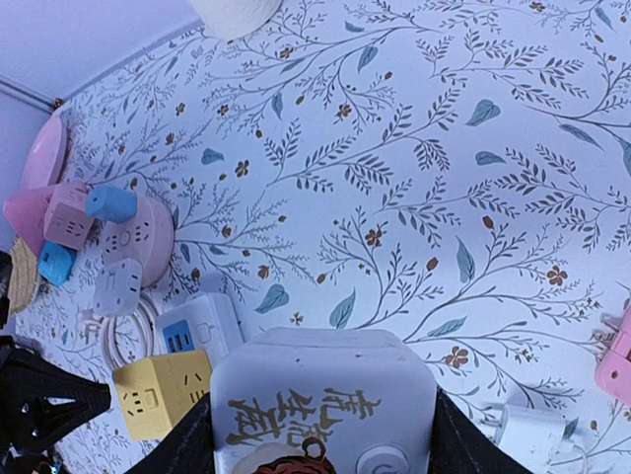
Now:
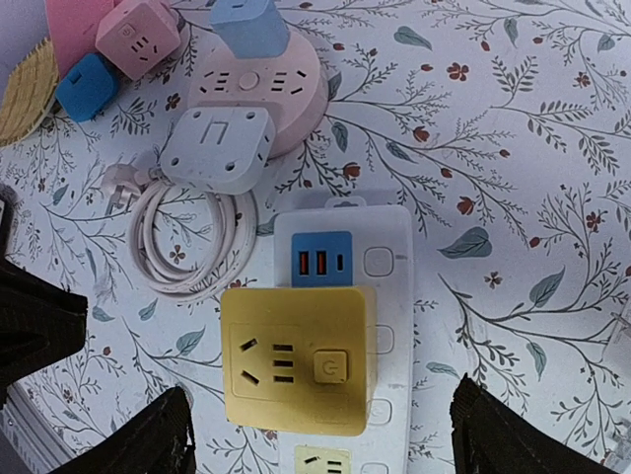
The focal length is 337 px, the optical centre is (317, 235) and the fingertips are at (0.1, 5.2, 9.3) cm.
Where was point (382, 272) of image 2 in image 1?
[206, 339]
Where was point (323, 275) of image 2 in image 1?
[182, 349]
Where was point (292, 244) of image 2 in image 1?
[164, 335]
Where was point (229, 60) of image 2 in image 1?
[114, 226]
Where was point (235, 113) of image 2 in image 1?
[117, 265]
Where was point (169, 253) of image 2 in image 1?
[127, 357]
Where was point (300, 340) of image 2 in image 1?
[139, 388]
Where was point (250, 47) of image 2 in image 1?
[117, 217]
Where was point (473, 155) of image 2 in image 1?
[261, 231]
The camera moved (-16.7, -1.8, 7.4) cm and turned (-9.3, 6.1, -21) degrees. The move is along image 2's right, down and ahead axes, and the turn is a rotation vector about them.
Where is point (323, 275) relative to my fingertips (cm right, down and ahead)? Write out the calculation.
Same point in image 1: (182, 349)
Lens distortion: too large to triangulate
Depth by eye: about 18.3 cm
Right of the camera = (x - centre x) * depth / focal length = (323 - 317) * 18.3 / 337 = 0.3 cm
Down from the camera = (y - centre y) * depth / focal length = (275 - 235) * 18.3 / 337 = 2.2 cm
From the fingertips = (right, down, depth) - fingertips = (0.3, 2.2, 18.3) - (0.1, 5.2, 9.3) = (0.2, -3.0, 9.0) cm
Is that point where the fingertips would close? no
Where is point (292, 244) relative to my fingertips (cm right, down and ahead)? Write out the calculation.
Same point in image 1: (164, 335)
Lens distortion: too large to triangulate
Depth by eye: about 18.8 cm
Right of the camera = (x - centre x) * depth / focal length = (292 - 317) * 18.8 / 337 = -1.4 cm
Down from the camera = (y - centre y) * depth / focal length = (244 - 235) * 18.8 / 337 = 0.5 cm
From the fingertips = (right, down, depth) - fingertips = (-1.4, 0.5, 18.8) - (0.1, 5.2, 9.3) = (-1.5, -4.7, 9.5) cm
Is that point where the fingertips would close? no
